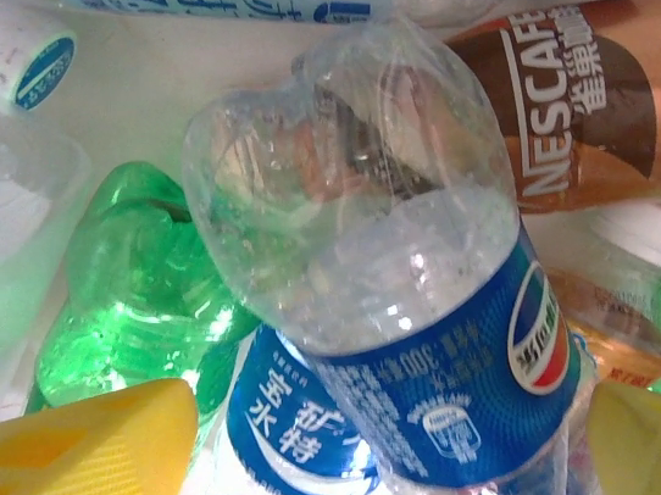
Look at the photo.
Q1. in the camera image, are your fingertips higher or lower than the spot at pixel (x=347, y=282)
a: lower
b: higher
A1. a

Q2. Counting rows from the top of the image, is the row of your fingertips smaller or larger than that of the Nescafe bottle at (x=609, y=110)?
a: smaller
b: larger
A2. b

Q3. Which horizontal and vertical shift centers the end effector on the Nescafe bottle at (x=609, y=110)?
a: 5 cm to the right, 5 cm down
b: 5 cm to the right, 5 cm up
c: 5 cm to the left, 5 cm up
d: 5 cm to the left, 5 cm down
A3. b

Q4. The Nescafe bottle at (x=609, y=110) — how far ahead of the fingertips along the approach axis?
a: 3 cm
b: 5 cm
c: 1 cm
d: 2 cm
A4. b

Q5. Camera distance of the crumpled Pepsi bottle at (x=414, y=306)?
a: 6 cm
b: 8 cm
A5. b

